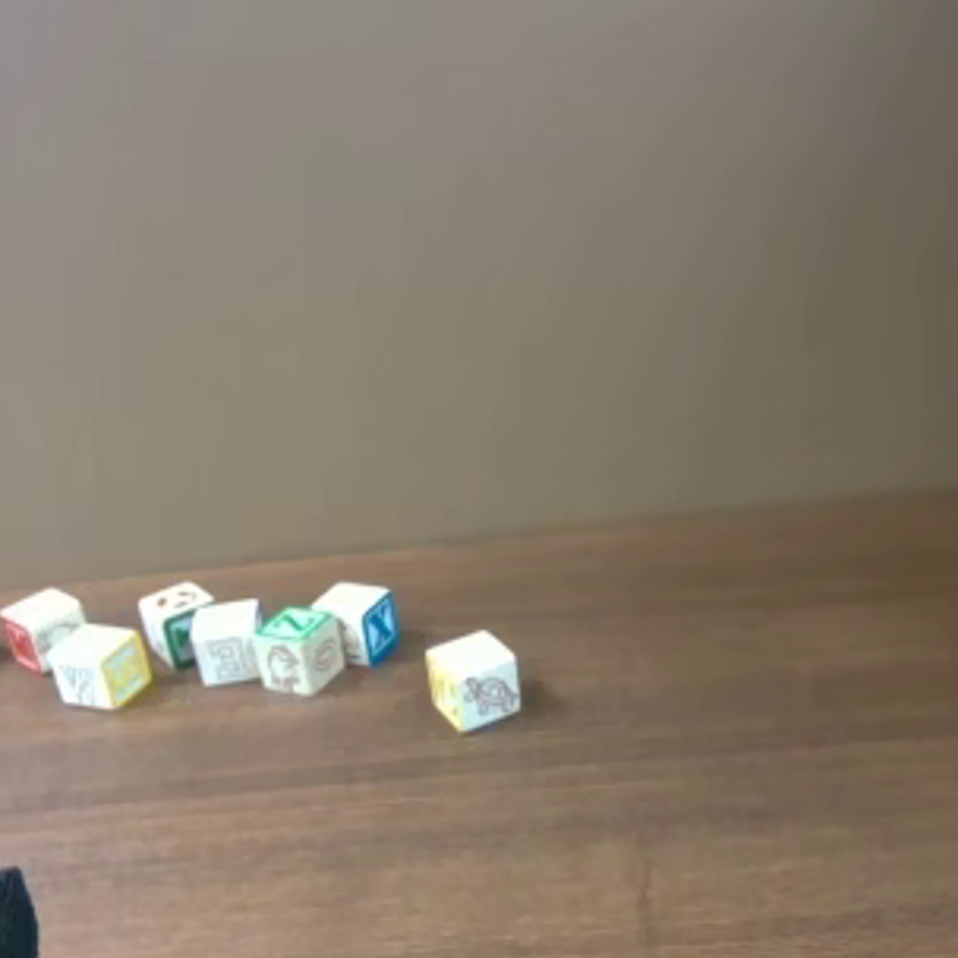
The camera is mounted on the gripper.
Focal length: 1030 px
the whitish wooden cube at x=471, y=663 width (real) = 4.0 centimetres
d(the whitish wooden cube at x=471, y=663, the outline-printed cube at x=225, y=625) = 13.2 centimetres
